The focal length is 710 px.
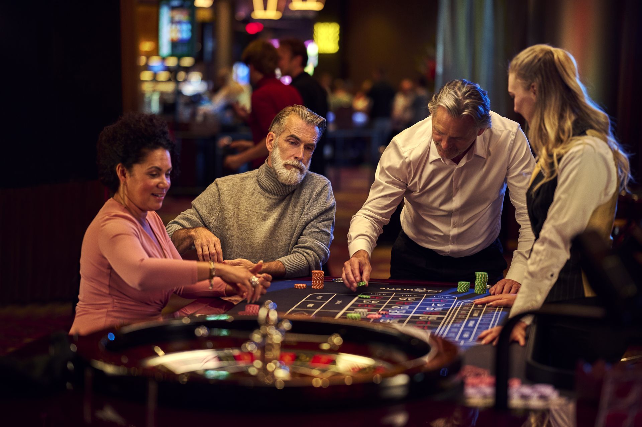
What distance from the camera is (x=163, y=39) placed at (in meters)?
11.1

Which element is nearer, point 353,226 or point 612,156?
point 612,156

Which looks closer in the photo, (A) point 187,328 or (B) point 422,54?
(A) point 187,328

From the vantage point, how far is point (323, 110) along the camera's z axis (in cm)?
537

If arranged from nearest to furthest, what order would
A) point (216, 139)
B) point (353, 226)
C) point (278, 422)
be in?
point (278, 422) → point (353, 226) → point (216, 139)

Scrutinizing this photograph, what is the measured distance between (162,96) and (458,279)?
11.5 meters

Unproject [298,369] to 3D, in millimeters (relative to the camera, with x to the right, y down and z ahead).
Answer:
(-42, 298, 1360)

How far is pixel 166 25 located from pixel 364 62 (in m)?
9.62

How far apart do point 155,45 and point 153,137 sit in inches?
402

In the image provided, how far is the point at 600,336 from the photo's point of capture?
6.19ft

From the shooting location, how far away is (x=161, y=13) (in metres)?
11.1

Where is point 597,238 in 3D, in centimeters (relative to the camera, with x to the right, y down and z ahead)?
(47, 4, 122)

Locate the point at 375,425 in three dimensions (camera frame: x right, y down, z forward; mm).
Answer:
(92, 357, 1202)

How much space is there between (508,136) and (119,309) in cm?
169

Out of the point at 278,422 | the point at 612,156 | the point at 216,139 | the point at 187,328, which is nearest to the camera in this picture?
the point at 278,422

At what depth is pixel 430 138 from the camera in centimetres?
292

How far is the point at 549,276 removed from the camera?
6.38 feet

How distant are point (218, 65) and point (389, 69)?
4.70 meters

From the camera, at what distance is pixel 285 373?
131 cm

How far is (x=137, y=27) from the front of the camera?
4.17 metres

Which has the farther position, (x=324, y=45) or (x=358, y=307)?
(x=324, y=45)

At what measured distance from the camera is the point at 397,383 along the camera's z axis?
4.00ft

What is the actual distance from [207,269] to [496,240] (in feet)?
4.97
